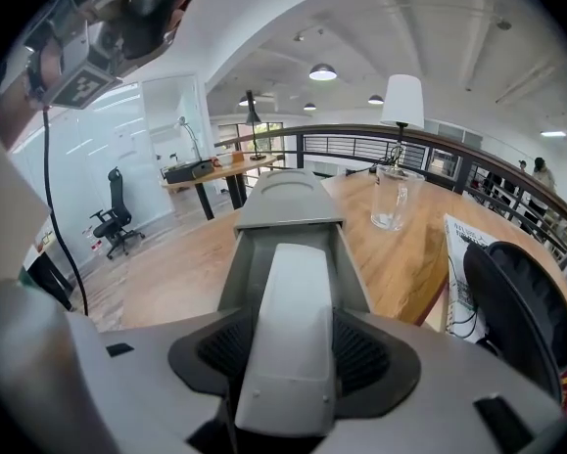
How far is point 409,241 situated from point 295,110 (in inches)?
274.68

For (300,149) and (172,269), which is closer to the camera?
(172,269)

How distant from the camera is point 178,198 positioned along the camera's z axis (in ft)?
10.049

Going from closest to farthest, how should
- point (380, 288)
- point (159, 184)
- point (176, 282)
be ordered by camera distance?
point (380, 288), point (176, 282), point (159, 184)

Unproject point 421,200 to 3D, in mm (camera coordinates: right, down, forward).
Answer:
(393, -83, 323)

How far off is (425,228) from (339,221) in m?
0.233

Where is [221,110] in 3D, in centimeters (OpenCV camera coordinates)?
(-207.7, -388.9, 406.7)

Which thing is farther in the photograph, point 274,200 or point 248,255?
point 274,200

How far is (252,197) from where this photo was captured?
8.31 inches

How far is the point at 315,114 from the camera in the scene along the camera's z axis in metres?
5.675

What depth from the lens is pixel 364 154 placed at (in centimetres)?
525.6

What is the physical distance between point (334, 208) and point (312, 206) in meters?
0.024

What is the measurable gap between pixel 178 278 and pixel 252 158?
3.781ft

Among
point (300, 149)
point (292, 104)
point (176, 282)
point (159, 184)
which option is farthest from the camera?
point (292, 104)

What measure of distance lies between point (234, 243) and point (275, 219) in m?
0.118

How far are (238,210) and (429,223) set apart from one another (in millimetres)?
422

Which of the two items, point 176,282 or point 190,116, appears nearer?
point 176,282

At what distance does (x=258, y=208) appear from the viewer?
0.572 feet

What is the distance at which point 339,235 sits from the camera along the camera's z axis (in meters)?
0.137

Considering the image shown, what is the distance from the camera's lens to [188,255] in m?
0.219

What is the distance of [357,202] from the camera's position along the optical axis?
32.3 centimetres

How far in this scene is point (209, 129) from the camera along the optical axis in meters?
2.296

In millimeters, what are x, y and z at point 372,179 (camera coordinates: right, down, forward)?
(319, -176, 472)
